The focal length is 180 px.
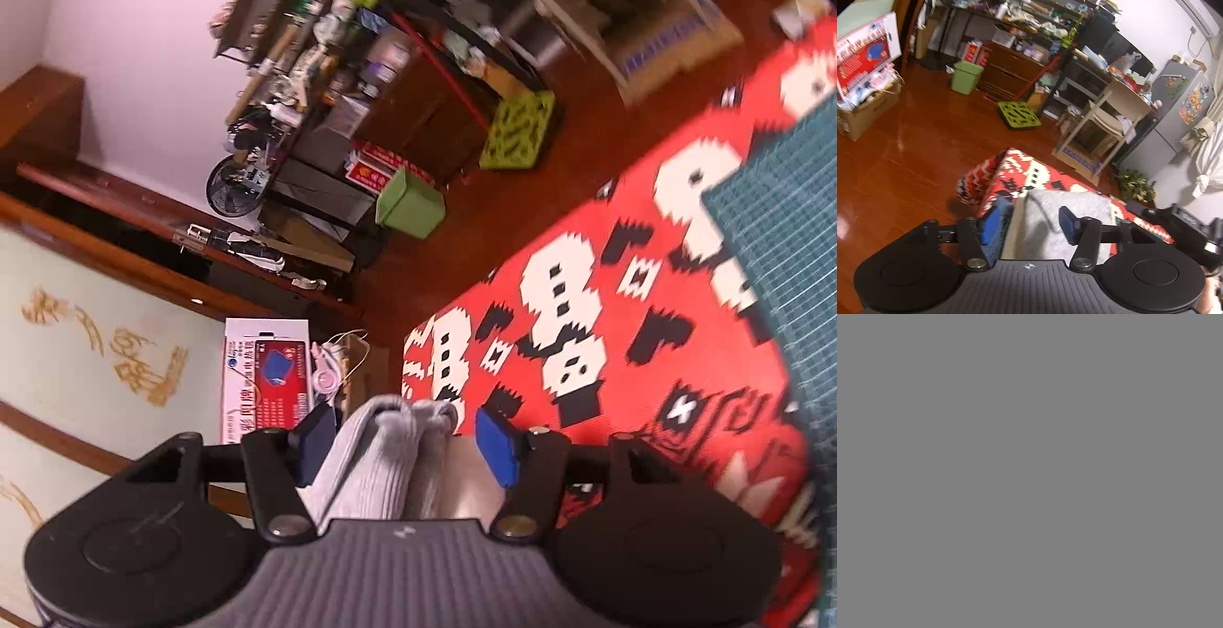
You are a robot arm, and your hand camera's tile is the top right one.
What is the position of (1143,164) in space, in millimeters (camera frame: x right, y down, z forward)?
(1182, -37, 1611)

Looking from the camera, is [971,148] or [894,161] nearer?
[894,161]

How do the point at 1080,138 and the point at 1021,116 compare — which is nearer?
the point at 1021,116

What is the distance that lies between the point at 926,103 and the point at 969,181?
968 mm

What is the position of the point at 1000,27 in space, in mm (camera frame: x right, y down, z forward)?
(-258, -1227, 1196)

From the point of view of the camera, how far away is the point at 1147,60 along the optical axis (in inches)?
53.15

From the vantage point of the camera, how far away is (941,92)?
1289 millimetres

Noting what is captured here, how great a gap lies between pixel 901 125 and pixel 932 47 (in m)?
1.377

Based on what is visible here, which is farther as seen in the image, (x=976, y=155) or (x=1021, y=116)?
(x=1021, y=116)

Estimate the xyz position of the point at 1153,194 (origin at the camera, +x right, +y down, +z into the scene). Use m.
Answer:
(1.358, 0.285, 1.627)

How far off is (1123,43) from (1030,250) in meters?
1.959

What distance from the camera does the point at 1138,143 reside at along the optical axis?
4.889 feet

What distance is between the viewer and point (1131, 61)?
1180 mm

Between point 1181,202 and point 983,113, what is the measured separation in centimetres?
201.2

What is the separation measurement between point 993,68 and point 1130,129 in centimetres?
125.4

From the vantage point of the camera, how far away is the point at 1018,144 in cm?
128.9

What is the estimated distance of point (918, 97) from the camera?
111.2cm

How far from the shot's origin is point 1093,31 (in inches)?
41.66

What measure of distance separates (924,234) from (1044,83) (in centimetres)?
158.0

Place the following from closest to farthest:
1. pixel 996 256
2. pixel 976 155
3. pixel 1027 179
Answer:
pixel 996 256, pixel 1027 179, pixel 976 155

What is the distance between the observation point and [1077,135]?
1693 millimetres

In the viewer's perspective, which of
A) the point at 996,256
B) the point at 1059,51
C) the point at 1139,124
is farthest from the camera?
the point at 1139,124

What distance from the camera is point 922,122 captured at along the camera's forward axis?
98.9 cm
